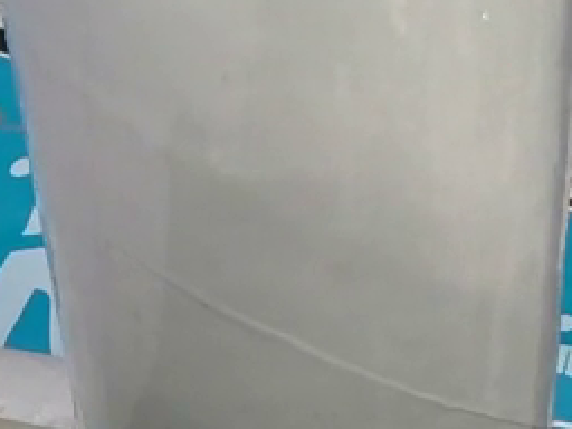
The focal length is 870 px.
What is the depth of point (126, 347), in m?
0.087
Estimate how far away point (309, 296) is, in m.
0.079
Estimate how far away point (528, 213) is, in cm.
8.7
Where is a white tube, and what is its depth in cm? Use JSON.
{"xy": [291, 7], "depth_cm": 7.1}
